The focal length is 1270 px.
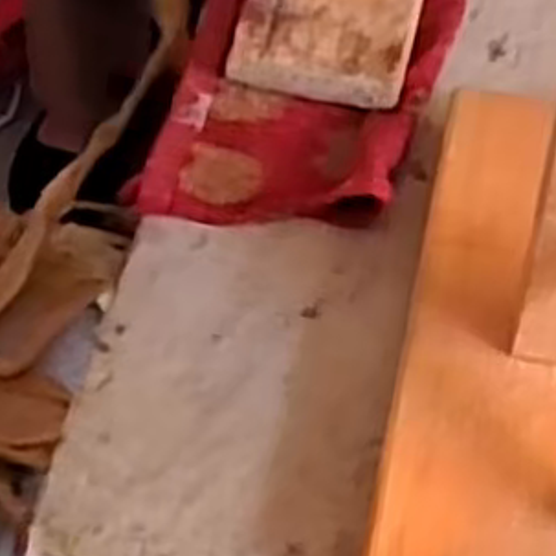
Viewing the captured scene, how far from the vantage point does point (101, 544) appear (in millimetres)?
415

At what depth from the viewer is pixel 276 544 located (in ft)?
1.36

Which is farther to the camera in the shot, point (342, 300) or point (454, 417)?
point (342, 300)

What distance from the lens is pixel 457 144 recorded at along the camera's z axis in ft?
1.58

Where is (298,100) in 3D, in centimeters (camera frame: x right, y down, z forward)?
(0.8, -7.4, 52.8)

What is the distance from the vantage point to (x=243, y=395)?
44.5 cm

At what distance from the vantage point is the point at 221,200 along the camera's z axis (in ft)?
1.61

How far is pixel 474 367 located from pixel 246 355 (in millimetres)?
83

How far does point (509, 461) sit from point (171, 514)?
0.11 metres

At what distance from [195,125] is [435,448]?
179 millimetres

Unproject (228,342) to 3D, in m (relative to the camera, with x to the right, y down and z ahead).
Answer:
(-0.017, 0.023, 0.456)

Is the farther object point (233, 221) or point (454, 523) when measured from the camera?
point (233, 221)

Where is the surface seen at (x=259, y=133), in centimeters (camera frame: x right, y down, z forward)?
(-0.7, -5.8, 51.2)

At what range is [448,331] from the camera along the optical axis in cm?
43.3

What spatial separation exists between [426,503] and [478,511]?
16 mm

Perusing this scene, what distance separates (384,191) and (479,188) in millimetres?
37

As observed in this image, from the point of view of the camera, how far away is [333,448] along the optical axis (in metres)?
0.44

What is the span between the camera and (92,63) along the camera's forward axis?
3.089ft

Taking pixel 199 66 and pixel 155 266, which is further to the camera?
pixel 199 66

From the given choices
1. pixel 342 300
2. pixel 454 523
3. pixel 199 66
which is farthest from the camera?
pixel 199 66

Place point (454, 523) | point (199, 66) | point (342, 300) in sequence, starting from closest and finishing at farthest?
point (454, 523) → point (342, 300) → point (199, 66)

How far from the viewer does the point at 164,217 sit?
19.31 inches

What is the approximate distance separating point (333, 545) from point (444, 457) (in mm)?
46
